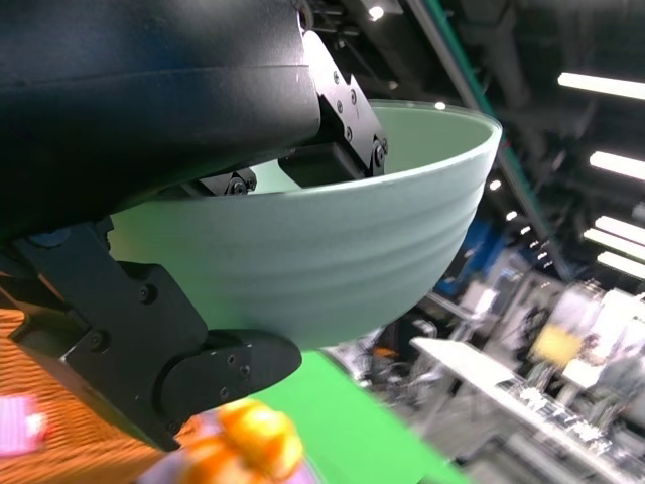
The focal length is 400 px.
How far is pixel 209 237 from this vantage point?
0.119 metres

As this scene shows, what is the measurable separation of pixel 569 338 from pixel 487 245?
190.24 inches

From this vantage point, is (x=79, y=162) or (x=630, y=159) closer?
(x=79, y=162)

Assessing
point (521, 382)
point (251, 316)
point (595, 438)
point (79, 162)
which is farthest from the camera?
point (521, 382)

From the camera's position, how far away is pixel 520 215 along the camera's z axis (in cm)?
579.5

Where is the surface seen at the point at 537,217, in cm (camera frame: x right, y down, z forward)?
(305.9, -37.5, 575.4)

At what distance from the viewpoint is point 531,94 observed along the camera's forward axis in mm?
4305

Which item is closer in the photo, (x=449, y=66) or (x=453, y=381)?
(x=453, y=381)

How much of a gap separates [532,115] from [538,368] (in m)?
4.157

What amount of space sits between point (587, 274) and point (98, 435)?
685.0 centimetres

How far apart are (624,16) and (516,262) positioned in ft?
11.711

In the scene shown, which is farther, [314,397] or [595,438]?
[595,438]

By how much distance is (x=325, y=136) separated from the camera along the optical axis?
0.470ft

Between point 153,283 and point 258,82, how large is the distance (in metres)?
0.053

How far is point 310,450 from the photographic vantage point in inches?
20.78

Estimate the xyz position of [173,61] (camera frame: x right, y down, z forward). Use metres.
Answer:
(-0.027, -0.032, 0.068)

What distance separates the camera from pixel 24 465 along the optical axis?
0.228 m

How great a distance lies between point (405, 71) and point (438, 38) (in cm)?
96.3

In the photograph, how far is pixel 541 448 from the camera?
1236 mm

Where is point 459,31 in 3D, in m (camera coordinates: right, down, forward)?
(1.335, -2.167, 4.016)

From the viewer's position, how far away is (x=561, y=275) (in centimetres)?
594.5

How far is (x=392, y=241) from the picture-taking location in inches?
5.25

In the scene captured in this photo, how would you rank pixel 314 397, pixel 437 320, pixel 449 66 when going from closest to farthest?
pixel 314 397
pixel 437 320
pixel 449 66
